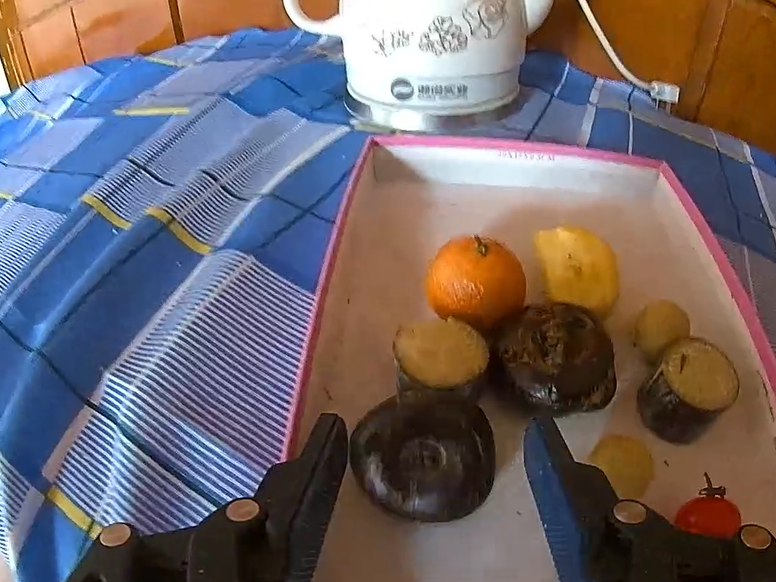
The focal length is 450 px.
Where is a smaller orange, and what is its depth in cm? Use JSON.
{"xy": [474, 281], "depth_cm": 17.1}
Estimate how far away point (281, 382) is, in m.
0.171
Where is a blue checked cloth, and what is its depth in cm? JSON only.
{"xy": [117, 248], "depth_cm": 20.3}
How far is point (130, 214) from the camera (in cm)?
24.7
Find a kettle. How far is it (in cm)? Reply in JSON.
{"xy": [435, 19], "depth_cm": 25.9}
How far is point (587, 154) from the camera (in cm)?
24.9
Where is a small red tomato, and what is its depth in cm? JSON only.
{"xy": [712, 513], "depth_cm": 11.5}
